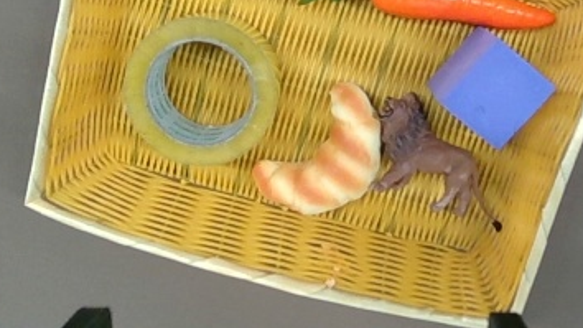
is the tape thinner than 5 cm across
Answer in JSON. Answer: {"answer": false}
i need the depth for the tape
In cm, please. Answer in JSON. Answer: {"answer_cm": 47.7}
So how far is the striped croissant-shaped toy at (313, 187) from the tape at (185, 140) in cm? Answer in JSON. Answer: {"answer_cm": 10.4}
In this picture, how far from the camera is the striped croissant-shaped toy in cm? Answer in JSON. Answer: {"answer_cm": 49.8}
